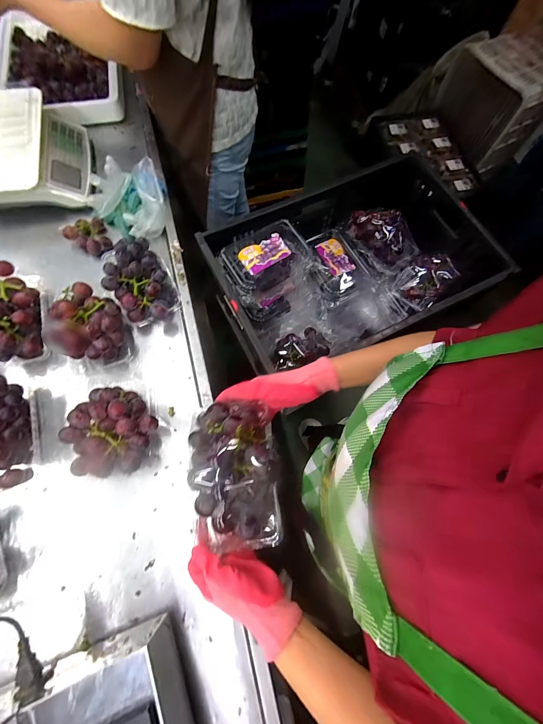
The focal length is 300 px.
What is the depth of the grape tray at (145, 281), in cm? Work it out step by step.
Endpoints: (113, 247), (165, 318)
Actual span ≈ 17.1 cm
Span in the image = √((165 − 113)² + (318 − 247)²) = 88 px
Depth = focal length × actual span / span in the image = 300 × 17.1 / 88 = 58.3 cm
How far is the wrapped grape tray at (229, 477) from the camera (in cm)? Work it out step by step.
Endpoints: (228, 402), (238, 549)
Actual span ≈ 18.4 cm
Span in the image = √((238 − 228)² + (549 − 402)²) = 147 px
Depth = focal length × actual span / span in the image = 300 × 18.4 / 147 = 37.6 cm
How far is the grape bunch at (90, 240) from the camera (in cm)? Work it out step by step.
Endpoints: (78, 219), (98, 258)
Actual span ≈ 9.6 cm
Span in the image = √((98 − 78)² + (258 − 219)²) = 44 px
Depth = focal length × actual span / span in the image = 300 × 9.6 / 44 = 65.5 cm
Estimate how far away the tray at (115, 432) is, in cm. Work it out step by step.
Endpoints: (59, 433), (158, 432)
Actual span ≈ 16.6 cm
Span in the image = √((158 − 59)² + (433 − 432)²) = 99 px
Depth = focal length × actual span / span in the image = 300 × 16.6 / 99 = 50.3 cm
